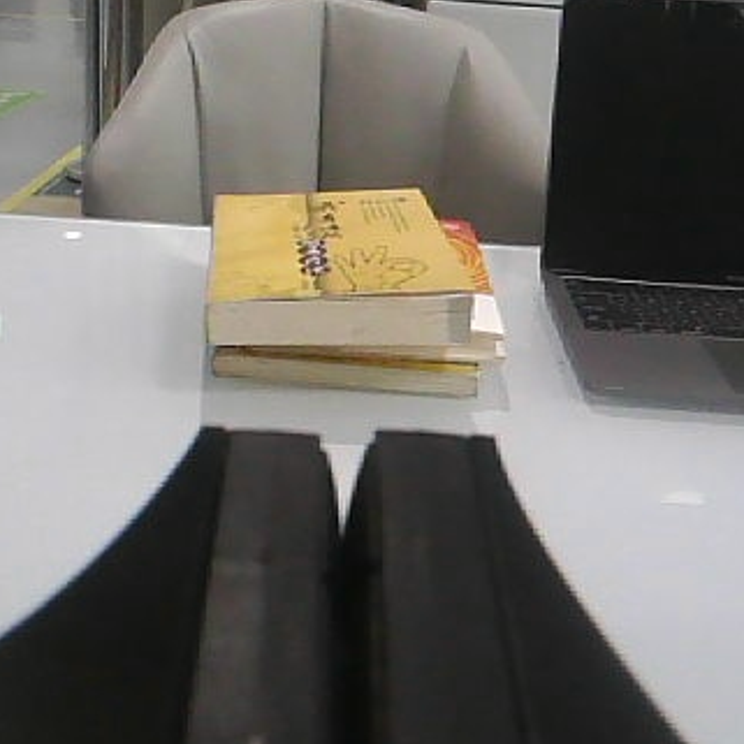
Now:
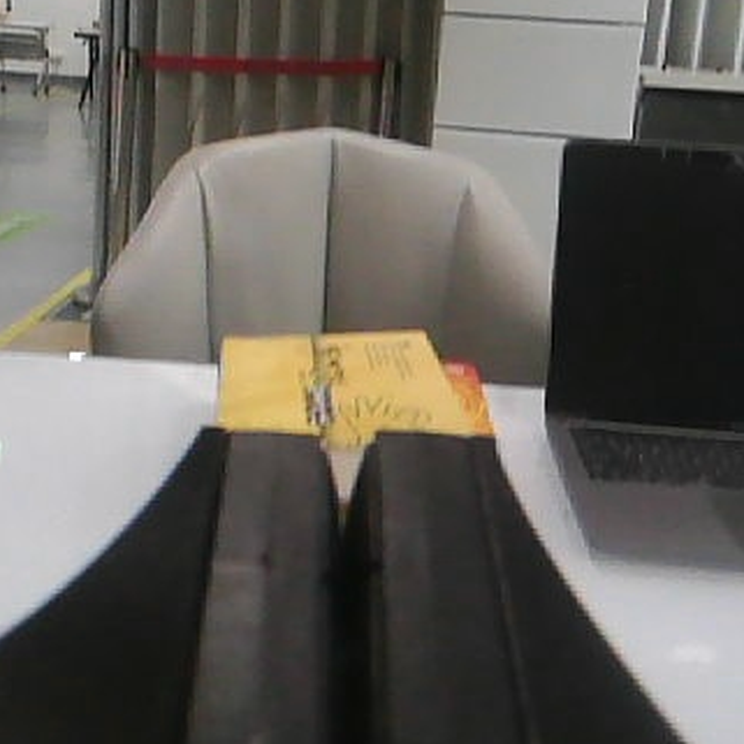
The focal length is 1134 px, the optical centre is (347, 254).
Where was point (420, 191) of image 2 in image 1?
[416, 53]
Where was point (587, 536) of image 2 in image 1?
[582, 381]
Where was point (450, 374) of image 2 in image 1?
[446, 229]
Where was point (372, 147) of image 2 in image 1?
[366, 9]
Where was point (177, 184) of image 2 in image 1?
[166, 47]
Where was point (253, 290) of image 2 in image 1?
[246, 152]
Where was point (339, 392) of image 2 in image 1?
[334, 246]
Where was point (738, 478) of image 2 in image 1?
[734, 328]
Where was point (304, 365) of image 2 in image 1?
[298, 221]
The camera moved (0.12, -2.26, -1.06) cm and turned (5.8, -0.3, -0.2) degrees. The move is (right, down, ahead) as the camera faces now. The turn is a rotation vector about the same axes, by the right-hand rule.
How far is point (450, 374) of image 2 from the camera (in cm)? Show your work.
Match in image 1: (446, 229)
Lens distortion: small
With the camera's turn undone = (446, 229) rotated by (-5.8, 0.3, 0.2) degrees = (452, 344)
Shift in y = 344 - 374 = -30 px
Pixels from centre = 344 - 254 = 90 px
Depth = (focal length * move down - pixels from centre * move ahead) / shift = (1134 * (-2.26) - 90 * (-1.06)) / (-30) = (-2562.84 - (-95.4)) / (-30) = -2467.44 / (-30) = 82.2 cm
